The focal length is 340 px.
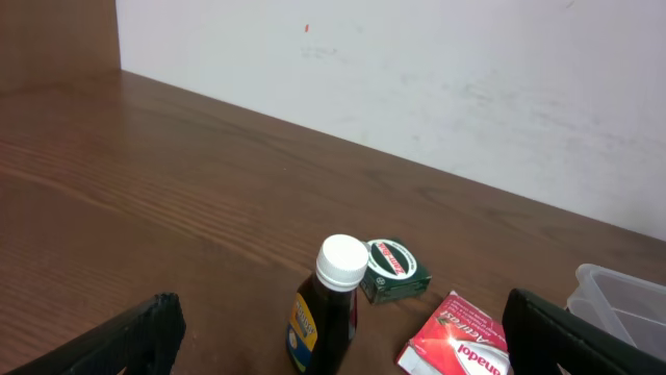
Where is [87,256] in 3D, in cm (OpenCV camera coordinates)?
(-21.3, 5.8, 28.8)

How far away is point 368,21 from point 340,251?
0.44m

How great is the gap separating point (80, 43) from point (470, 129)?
672mm

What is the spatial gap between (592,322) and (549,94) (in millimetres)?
387

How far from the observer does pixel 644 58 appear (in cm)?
46.6

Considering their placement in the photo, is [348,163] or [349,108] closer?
[348,163]

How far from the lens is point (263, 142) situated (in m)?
0.54

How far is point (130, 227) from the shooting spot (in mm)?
326

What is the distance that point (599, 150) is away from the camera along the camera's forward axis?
53.2 centimetres

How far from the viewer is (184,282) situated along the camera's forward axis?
0.29m

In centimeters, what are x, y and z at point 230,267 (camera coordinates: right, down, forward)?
(-9.8, 7.3, 31.4)

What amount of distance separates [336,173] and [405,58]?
0.700 feet

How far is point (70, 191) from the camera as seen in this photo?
34.9 centimetres

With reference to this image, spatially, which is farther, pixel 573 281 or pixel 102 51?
pixel 102 51

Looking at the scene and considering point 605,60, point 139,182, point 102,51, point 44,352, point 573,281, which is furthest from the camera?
point 102,51

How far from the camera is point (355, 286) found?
201 millimetres

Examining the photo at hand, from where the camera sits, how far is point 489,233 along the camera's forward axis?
471 millimetres

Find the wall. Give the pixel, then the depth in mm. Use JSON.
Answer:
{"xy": [417, 63], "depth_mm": 532}
